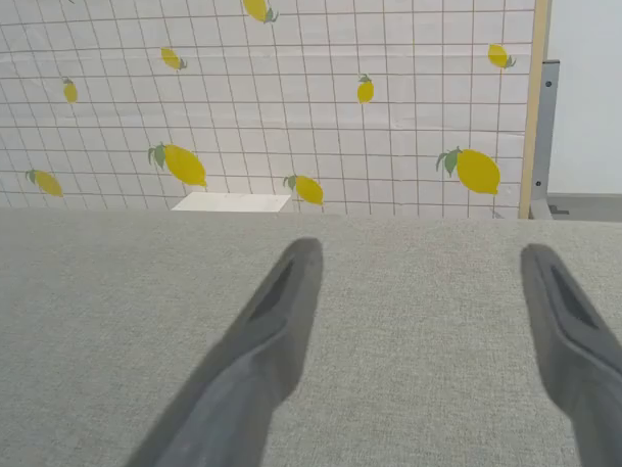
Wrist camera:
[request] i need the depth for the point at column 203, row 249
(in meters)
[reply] The camera is 0.425m from the point at column 203, row 249.
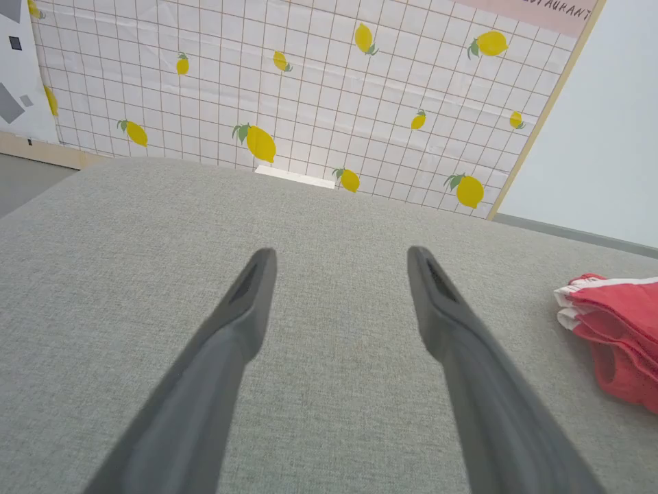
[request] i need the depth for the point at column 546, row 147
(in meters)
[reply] The camera is 0.989m from the point at column 546, row 147.
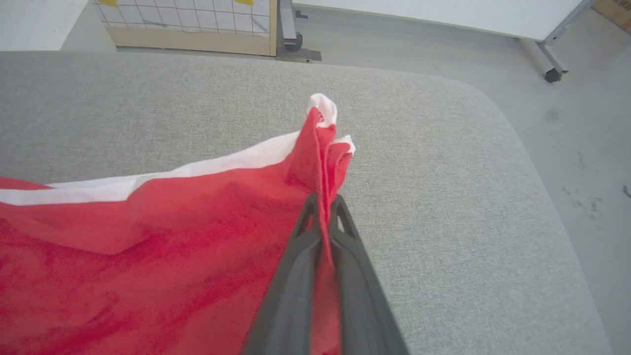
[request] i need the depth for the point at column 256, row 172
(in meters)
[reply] The camera is 0.181m from the point at column 256, row 172.
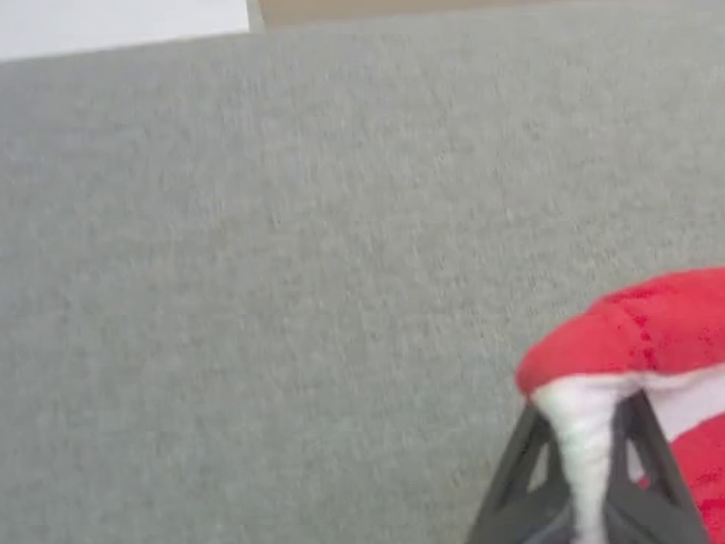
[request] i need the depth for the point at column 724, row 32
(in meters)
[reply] The camera is 0.259m from the point at column 724, row 32.
